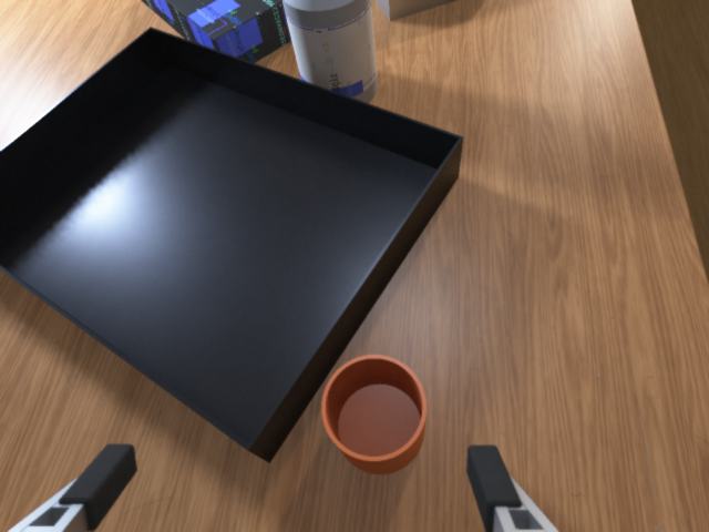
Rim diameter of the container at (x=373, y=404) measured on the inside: 0.047 metres
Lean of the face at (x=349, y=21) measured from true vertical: 1 deg
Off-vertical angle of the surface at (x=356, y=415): 90 deg
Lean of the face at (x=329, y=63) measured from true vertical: 0 deg
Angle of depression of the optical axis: 59 deg
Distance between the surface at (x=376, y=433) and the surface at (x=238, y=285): 0.136 metres
